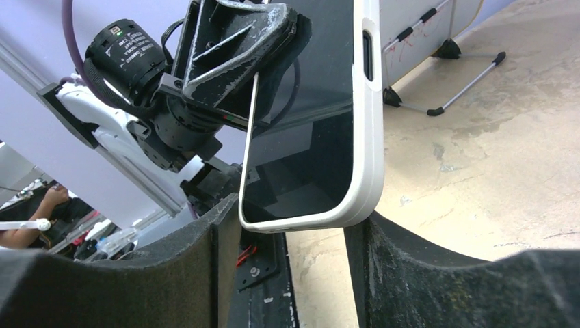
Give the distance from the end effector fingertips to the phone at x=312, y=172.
54 millimeters
